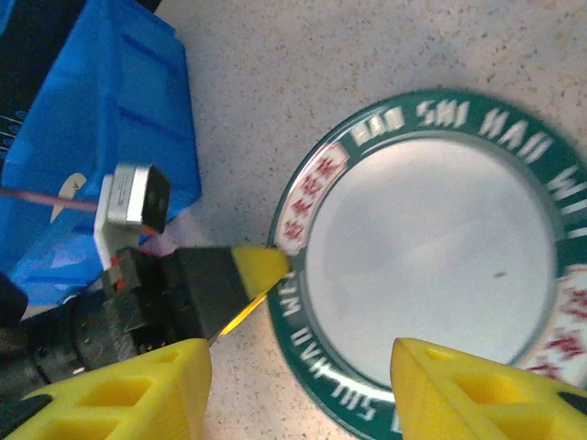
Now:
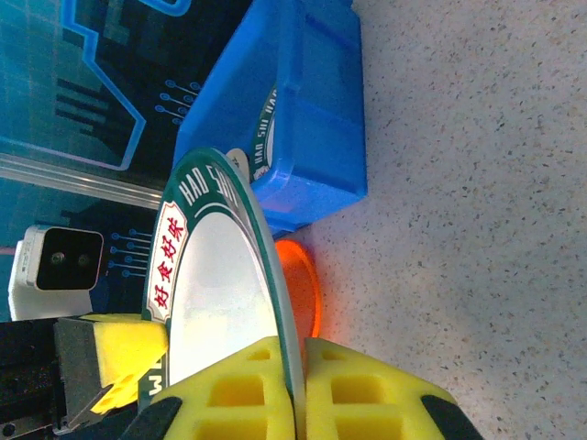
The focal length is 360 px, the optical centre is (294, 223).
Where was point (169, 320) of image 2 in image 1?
moved
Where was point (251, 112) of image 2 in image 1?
[90, 138]
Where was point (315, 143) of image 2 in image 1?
[141, 145]
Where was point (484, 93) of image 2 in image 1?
[276, 95]
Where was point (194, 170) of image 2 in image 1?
moved
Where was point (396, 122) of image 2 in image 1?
[218, 127]
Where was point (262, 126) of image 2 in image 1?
hidden
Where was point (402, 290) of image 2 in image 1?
hidden
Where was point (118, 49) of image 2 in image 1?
out of view
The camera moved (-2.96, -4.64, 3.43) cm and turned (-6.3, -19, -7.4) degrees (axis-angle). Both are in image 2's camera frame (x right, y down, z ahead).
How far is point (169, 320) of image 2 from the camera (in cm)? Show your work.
Match in image 1: it moved, so can't triangulate
Estimated depth ~ 19.6 cm
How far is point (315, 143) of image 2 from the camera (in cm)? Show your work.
Match in image 1: (141, 145)
Lens distortion: small
Corrected for the turn = (141, 145) rotated by (6.3, 19, 7.4) degrees = (279, 99)
Disparity in y = 99 - 143 = -44 px
Pixels from centre = 99 - 223 = -124 px
Depth = (focal length * move down - pixels from centre * move ahead) / disparity = (360 * (-4.64) - (-124) * 3.43) / (-44) = (-1670.4 - (-425.32)) / (-44) = -1245.08 / (-44) = 28.3 cm
